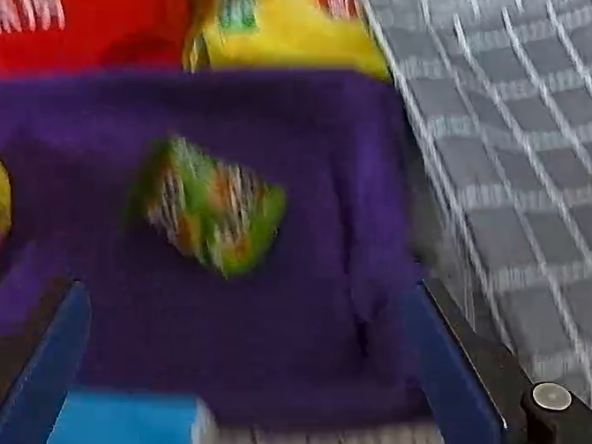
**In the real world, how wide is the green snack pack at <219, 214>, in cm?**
5.1 cm

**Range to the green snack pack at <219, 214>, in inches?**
It's roughly 10.4 in from the lens.

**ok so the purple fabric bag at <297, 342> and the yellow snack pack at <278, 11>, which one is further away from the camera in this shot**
The yellow snack pack is further.

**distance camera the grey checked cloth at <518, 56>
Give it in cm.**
That's 32.9 cm.

